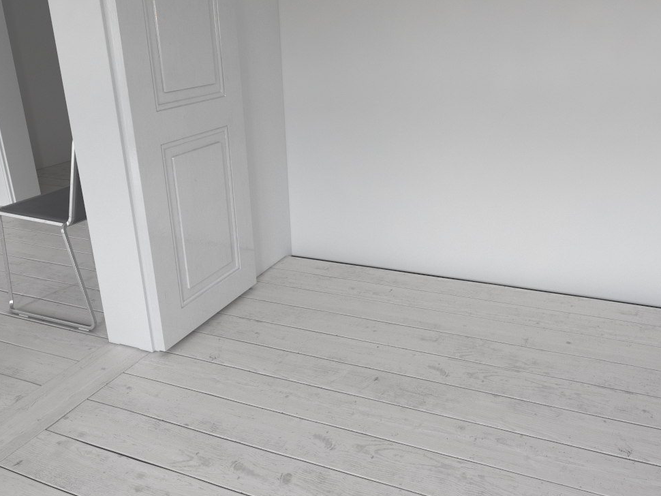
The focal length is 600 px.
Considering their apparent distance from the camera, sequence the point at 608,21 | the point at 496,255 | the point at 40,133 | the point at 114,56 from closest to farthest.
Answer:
1. the point at 114,56
2. the point at 608,21
3. the point at 496,255
4. the point at 40,133

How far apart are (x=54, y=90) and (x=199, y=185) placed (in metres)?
3.79

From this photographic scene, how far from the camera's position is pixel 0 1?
3914 millimetres

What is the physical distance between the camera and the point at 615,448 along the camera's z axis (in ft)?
5.61

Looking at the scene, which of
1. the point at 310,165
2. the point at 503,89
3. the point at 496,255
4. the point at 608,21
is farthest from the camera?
the point at 310,165

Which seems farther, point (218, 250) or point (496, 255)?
point (496, 255)

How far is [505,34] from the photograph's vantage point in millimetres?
2458

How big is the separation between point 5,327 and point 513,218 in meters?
2.22

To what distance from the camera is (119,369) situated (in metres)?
2.18

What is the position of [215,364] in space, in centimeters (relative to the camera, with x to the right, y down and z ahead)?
(-42, 42, 219)

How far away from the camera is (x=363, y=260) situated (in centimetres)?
308

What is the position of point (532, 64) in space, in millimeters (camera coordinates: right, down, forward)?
(821, -746, 2454)

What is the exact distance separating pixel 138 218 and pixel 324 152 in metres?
1.16

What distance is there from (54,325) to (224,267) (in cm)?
74

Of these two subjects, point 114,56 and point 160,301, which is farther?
point 160,301

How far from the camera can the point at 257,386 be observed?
2053 mm

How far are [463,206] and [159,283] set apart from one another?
1.40 metres

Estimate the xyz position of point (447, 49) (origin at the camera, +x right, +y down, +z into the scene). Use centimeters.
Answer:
(50, -85, 257)

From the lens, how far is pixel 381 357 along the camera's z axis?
2.21 meters

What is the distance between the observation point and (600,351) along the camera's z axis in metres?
2.20

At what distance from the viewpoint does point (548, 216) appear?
2.63 metres

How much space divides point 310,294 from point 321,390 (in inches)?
29.9

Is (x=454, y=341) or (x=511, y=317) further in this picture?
(x=511, y=317)
